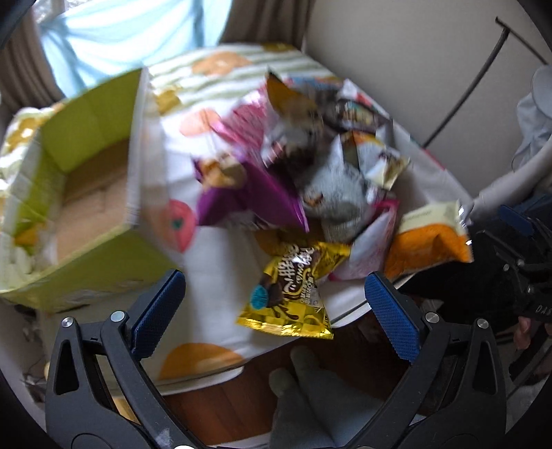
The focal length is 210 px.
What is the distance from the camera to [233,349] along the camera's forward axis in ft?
0.67

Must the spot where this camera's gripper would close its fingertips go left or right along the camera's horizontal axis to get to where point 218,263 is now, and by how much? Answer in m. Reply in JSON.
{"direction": "left", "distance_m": 0.074}

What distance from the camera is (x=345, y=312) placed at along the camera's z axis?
0.24 m

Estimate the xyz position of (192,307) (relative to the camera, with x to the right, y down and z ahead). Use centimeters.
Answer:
(-10.2, 11.7, 23.1)

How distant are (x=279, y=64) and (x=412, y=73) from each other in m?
0.75

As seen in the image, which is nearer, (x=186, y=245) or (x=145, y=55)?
(x=186, y=245)

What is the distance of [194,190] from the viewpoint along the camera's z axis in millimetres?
319

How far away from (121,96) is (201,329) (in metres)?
0.43

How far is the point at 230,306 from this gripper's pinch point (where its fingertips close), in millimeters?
144

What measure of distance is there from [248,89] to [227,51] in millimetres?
552

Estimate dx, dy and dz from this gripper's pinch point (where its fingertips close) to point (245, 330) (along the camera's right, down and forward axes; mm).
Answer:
(-35, 103, 91)

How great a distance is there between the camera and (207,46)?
1.15m

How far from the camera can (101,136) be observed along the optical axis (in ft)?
1.06

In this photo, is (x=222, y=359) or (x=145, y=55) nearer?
(x=222, y=359)

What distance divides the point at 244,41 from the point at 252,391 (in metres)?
2.01

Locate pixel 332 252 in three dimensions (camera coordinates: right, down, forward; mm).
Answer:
(63, 44, 226)

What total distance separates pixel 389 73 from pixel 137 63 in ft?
5.24

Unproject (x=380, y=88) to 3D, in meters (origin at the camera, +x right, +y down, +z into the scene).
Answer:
(0.509, -0.604, 0.802)

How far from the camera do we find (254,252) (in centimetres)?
27.9

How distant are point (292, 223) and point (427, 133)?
822 mm

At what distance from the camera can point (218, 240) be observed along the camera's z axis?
0.929 feet

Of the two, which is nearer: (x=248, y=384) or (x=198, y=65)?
(x=248, y=384)

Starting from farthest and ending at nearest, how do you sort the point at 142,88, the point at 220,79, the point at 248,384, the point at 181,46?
the point at 181,46 > the point at 220,79 > the point at 248,384 > the point at 142,88

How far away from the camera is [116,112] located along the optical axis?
30.6 cm

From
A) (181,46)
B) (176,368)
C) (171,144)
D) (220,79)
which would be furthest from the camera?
(181,46)

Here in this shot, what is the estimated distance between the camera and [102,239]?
130mm

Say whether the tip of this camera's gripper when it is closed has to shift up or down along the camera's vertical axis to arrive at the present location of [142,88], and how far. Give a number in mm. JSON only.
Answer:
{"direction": "up", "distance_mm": 220}
